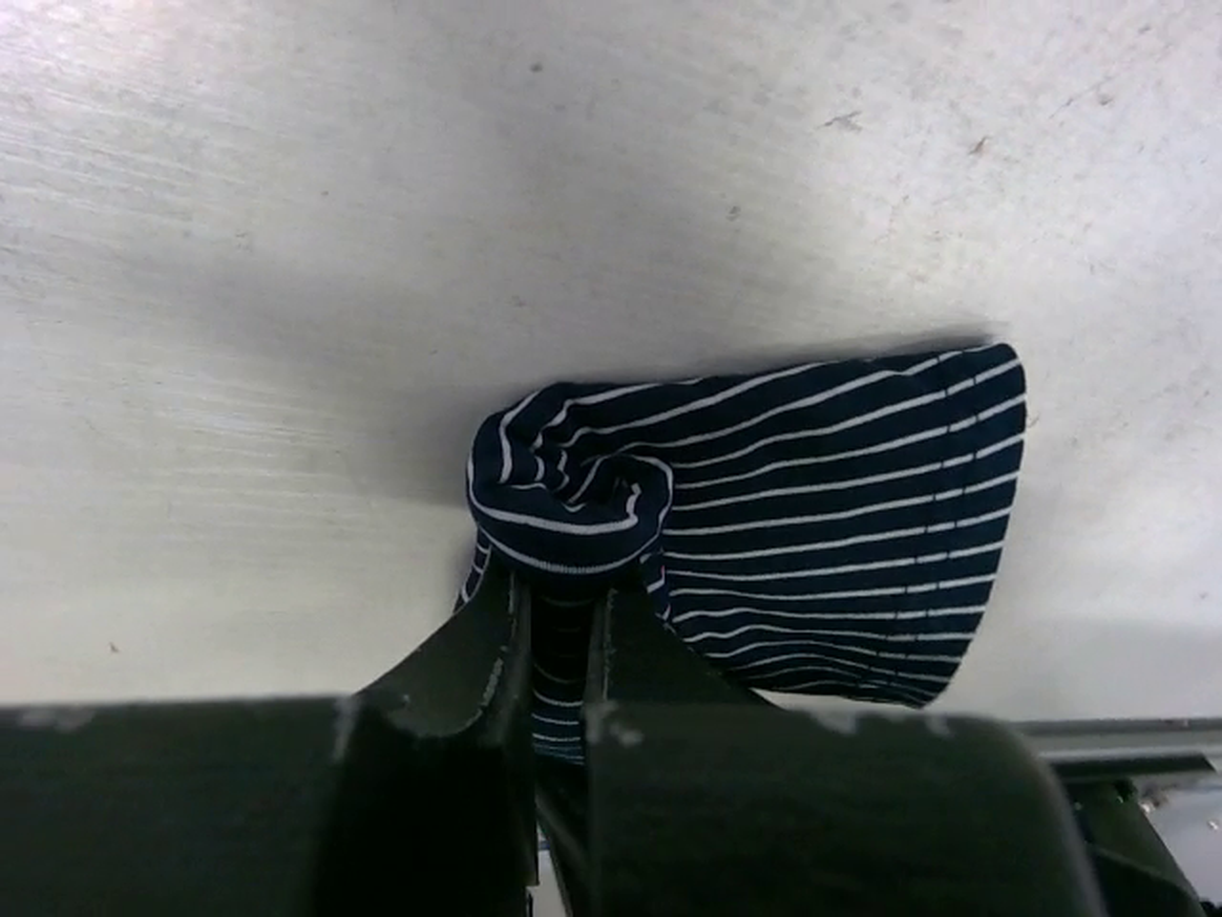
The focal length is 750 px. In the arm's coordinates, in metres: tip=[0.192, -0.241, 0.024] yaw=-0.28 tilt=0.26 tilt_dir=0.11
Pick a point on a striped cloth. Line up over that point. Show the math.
Striped cloth: pixel (808, 516)
Spot straight below the gripper: (568, 505)
Offset right in the picture ≈ 0.050 m
Offset up in the picture ≈ -0.002 m
Picture right, in the arm's axes = (cos(yaw), sin(yaw)) = (cos(-0.28), sin(-0.28)) = (0.961, -0.276)
Picture up, in the arm's axes = (-sin(yaw), cos(yaw)) = (0.276, 0.961)
Move = offset right * picture right + offset up * picture up = 0.050 * (0.961, -0.276) + (-0.002) * (0.276, 0.961) = (0.047, -0.016) m
Target = tip + move = (0.192, -0.241) + (0.047, -0.016) = (0.239, -0.257) m
Distance to move = sqrt(0.047^2 + (-0.016)^2) = 0.050 m
Already lined up (within 0.02 m)? 0.050 >= 0.02, so no
